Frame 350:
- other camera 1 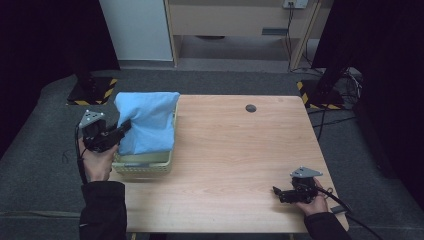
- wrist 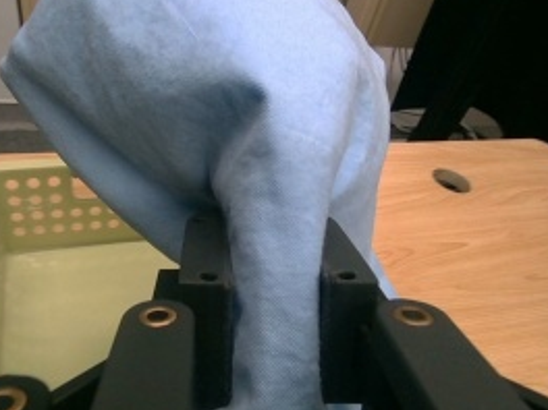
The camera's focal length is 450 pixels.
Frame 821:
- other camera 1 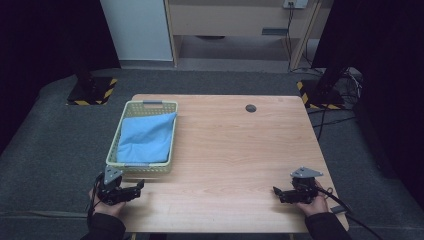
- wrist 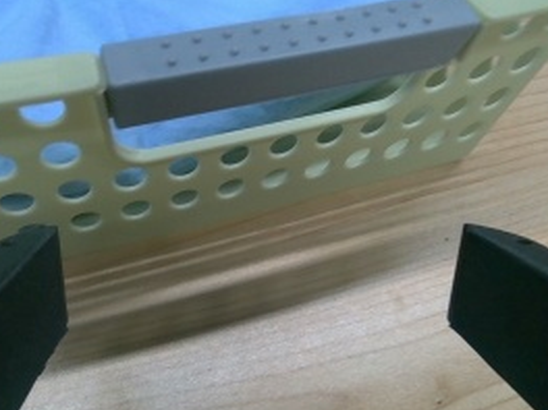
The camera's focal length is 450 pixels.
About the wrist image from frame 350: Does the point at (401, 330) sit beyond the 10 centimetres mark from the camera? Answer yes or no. no
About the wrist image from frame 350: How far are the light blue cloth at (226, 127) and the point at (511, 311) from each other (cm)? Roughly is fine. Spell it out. forty-four centimetres
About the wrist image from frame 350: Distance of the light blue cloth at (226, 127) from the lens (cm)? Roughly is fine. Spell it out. nine centimetres
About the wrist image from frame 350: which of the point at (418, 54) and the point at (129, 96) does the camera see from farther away the point at (418, 54)
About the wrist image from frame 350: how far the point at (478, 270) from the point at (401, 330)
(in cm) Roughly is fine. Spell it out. forty-five centimetres
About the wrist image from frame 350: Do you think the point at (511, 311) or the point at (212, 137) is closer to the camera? the point at (212, 137)
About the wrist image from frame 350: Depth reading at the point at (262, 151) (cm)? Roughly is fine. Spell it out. nine centimetres
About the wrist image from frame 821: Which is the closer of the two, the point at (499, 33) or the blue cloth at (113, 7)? the point at (499, 33)
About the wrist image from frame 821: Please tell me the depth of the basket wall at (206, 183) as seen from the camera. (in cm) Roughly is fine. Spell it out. thirteen centimetres
